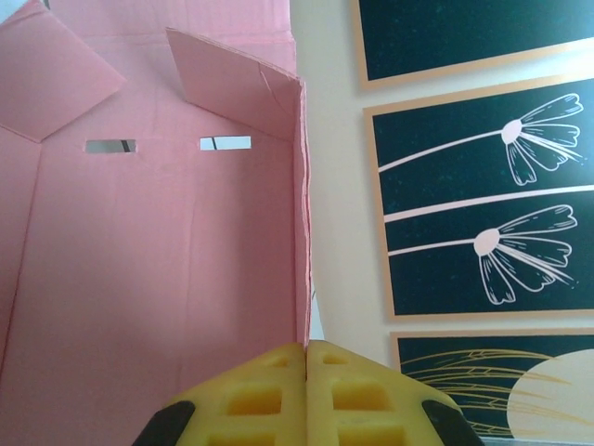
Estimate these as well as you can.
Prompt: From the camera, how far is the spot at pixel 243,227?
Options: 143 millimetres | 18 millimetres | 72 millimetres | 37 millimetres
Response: 143 millimetres

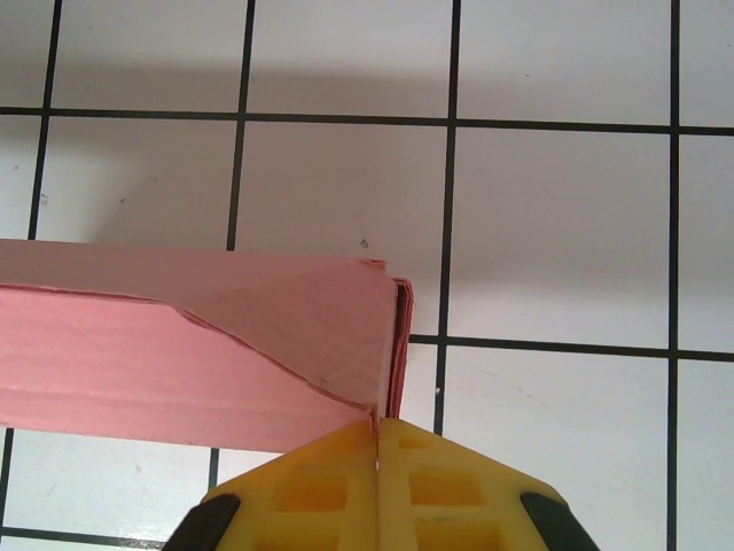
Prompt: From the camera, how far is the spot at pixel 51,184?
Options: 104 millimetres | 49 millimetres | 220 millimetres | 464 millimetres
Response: 220 millimetres

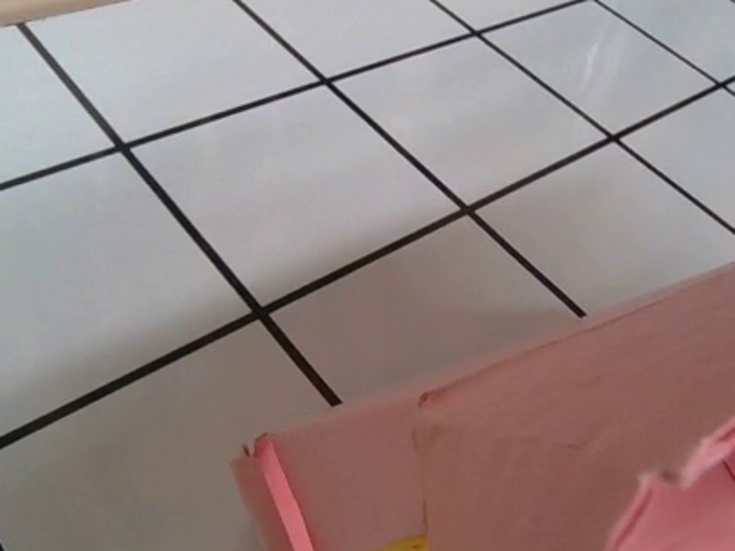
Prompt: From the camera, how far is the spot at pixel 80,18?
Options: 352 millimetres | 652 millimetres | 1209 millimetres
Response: 352 millimetres

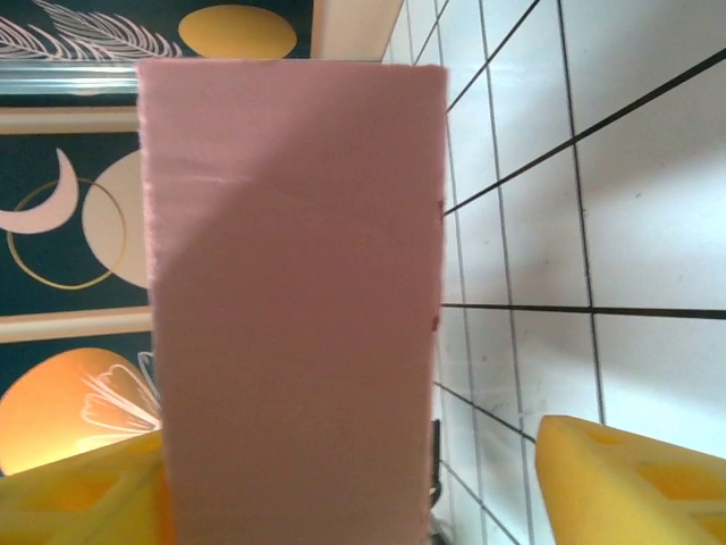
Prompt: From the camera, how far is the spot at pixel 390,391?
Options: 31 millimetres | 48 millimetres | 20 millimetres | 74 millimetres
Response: 74 millimetres

